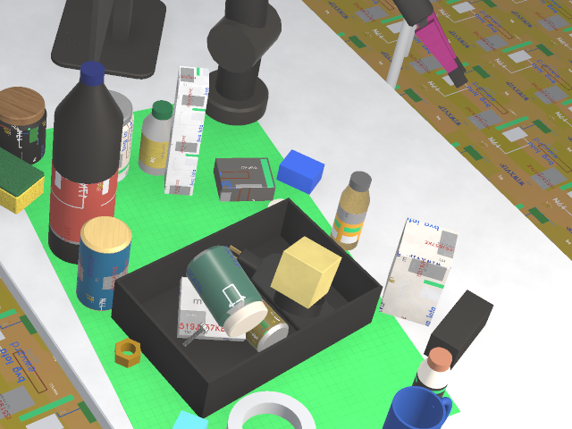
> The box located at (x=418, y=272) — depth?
Looks like 1.70 m.
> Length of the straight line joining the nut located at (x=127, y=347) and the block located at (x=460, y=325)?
Straight line: 0.45 m.
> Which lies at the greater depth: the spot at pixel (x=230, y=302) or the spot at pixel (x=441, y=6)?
The spot at pixel (x=441, y=6), by depth.
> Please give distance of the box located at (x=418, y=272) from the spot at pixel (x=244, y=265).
I'd say 0.24 m.
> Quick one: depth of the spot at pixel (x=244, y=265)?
1.69 m from the camera.
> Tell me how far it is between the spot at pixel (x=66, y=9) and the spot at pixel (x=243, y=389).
~0.83 m
